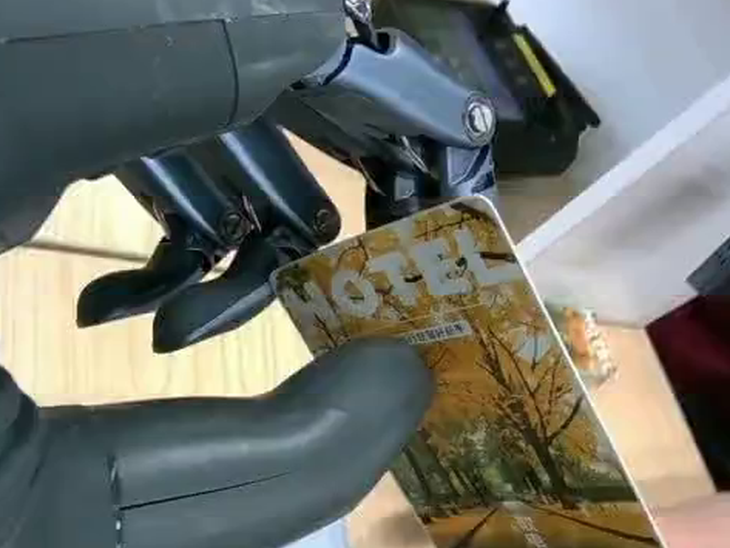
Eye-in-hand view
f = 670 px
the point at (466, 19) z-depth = 47.8 cm
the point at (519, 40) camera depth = 48.7 cm
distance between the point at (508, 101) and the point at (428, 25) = 7.7 cm
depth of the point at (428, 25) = 45.5 cm
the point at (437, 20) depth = 46.3 cm
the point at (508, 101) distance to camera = 44.4 cm
